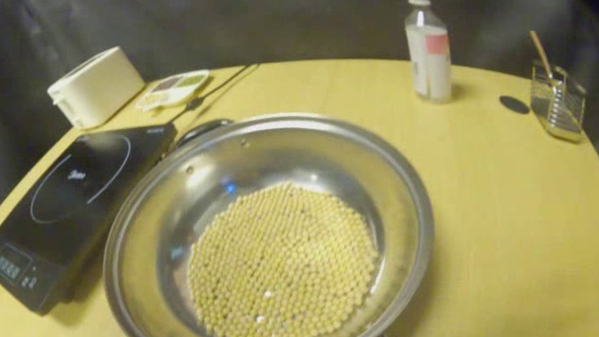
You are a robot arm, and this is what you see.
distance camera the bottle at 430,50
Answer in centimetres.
Approximately 40.7 cm.
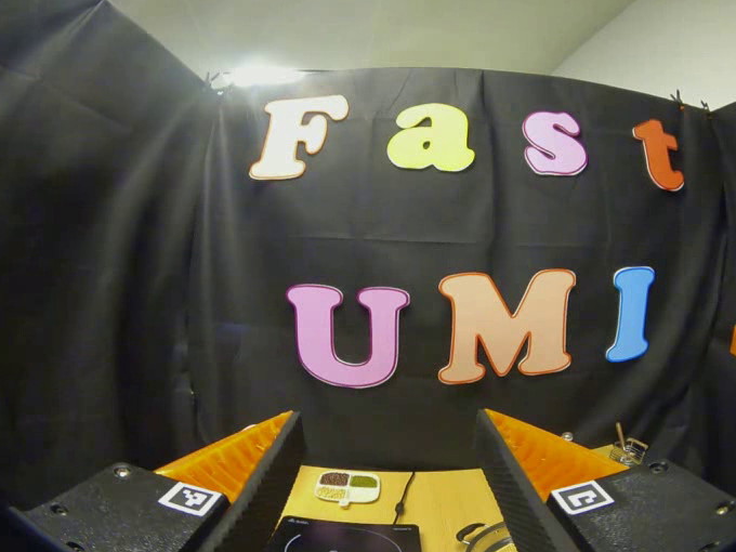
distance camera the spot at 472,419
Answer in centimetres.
Approximately 77.3 cm.
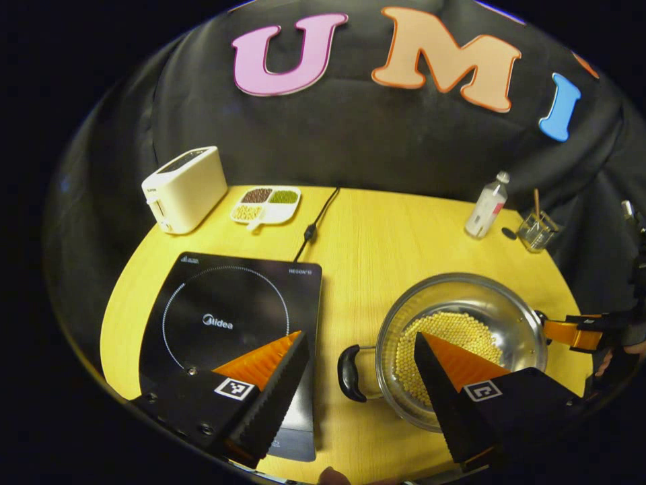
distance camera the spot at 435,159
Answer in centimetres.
Approximately 44.5 cm.
